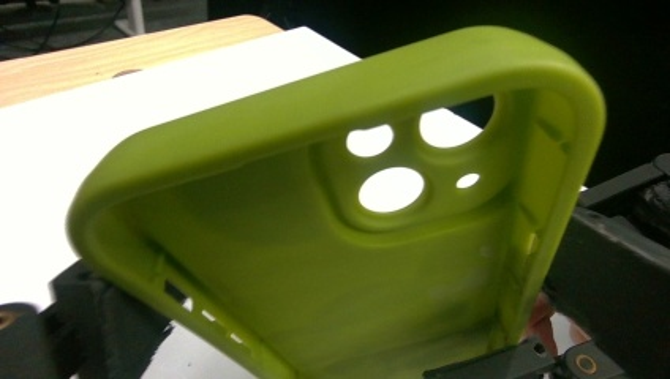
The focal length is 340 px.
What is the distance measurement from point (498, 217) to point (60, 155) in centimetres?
28.3

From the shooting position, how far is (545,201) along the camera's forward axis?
66 mm

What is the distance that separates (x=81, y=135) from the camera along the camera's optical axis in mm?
259

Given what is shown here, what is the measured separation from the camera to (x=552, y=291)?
0.083 metres

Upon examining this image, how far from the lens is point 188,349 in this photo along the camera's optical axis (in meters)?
0.181

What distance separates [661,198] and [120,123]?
0.333 meters

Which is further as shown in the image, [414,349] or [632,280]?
[414,349]

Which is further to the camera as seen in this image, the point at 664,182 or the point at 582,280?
the point at 664,182

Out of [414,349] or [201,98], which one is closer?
[414,349]

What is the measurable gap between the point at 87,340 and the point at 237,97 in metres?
0.309

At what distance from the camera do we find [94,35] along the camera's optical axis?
63.01 inches

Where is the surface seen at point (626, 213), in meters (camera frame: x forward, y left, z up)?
(0.129, -0.111, -0.009)

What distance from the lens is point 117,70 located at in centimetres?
35.4

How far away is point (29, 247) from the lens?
195mm

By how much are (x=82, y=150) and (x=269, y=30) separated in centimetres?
33.7

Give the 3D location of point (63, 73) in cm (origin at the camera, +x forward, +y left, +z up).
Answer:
(32.9, 26.3, 11.3)

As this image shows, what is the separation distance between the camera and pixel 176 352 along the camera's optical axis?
0.178m
